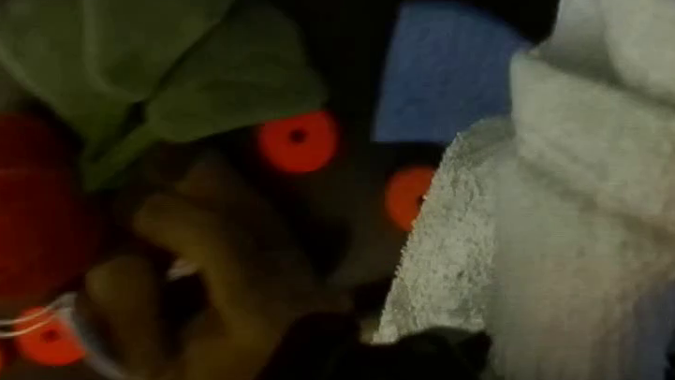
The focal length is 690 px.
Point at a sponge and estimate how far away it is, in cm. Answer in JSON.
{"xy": [444, 72], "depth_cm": 32.3}
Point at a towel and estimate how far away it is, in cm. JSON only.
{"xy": [654, 181], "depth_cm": 11.1}
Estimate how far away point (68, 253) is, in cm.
30.2
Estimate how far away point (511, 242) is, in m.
0.127
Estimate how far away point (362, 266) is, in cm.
36.6
